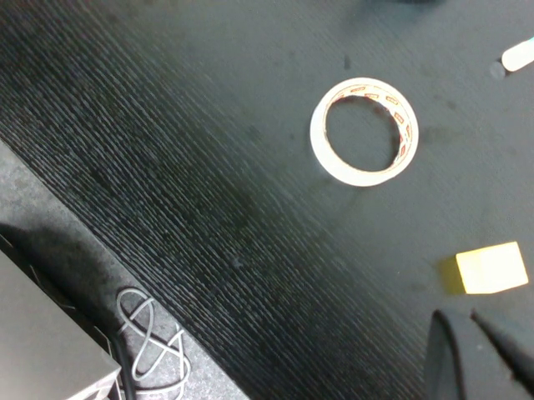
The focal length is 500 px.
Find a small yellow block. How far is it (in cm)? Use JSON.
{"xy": [493, 269], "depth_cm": 43.5}
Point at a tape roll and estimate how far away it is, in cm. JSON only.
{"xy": [365, 132], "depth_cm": 47.2}
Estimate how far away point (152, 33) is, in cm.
44.5
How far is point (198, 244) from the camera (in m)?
0.419
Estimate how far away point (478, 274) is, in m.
0.442
